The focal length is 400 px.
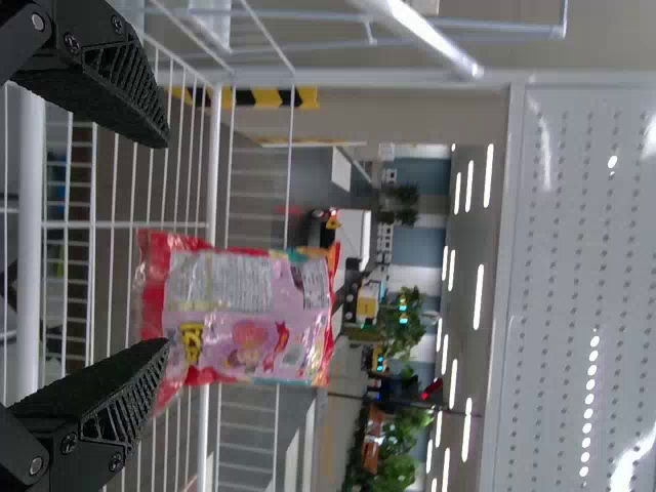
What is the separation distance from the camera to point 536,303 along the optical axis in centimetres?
43.7

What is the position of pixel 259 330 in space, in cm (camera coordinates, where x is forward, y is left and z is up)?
(39.7, 6.6, -8.7)

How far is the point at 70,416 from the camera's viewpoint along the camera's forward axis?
111mm

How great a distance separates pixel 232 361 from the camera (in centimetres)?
40.0

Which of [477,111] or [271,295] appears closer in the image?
[271,295]

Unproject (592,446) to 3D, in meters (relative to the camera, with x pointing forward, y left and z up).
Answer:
(0.435, -0.290, -0.223)

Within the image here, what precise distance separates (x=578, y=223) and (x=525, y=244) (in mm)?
58

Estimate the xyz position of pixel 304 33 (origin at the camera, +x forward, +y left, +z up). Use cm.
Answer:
(149.7, 8.3, 78.1)

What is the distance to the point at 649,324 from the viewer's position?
1.382ft

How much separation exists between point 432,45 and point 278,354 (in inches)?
12.91

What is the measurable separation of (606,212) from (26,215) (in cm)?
51.6

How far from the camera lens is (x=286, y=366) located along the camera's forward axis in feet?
1.401

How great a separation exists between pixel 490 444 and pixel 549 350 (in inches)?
4.96

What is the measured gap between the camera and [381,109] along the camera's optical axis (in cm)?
158.0

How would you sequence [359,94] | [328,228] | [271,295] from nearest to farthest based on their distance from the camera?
1. [271,295]
2. [359,94]
3. [328,228]

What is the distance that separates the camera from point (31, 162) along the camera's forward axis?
25.2 cm

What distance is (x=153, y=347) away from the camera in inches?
6.51

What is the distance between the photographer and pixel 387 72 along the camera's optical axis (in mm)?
454

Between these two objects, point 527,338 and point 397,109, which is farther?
point 397,109

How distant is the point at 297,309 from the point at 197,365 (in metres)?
0.113

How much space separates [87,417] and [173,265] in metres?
0.272

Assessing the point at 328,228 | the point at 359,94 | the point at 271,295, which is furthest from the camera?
the point at 328,228

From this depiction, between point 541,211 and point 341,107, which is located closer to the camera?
point 541,211
